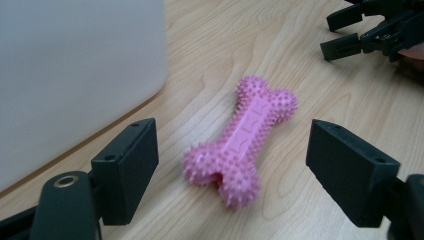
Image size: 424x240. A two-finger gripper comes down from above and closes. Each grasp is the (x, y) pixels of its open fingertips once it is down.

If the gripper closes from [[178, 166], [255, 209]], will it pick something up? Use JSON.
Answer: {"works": false, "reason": "off_balance"}

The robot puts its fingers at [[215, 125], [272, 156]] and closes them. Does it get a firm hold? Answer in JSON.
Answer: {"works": true}

